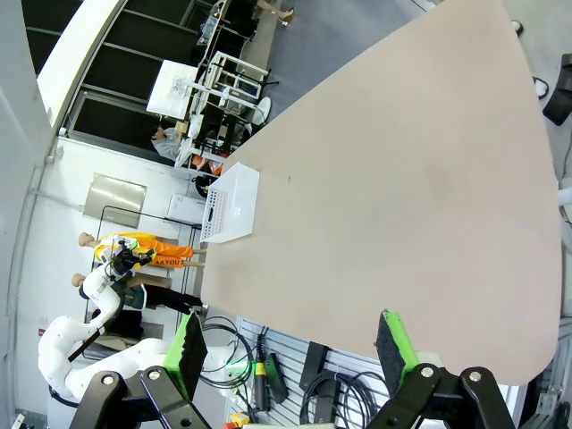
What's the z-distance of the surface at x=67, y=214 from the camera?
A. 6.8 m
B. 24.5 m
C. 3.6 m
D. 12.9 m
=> C.
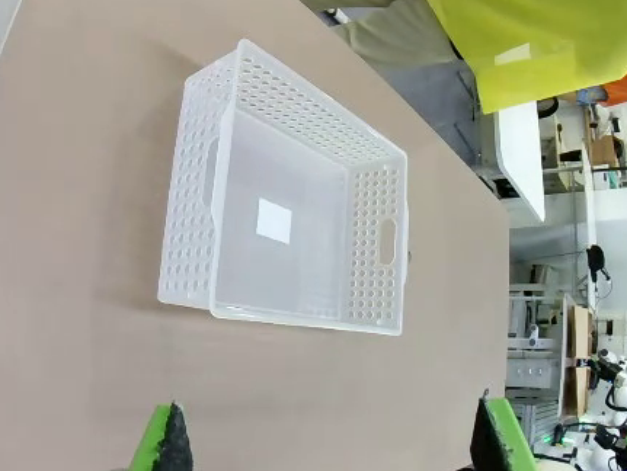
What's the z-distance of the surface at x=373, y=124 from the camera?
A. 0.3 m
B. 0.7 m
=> B.
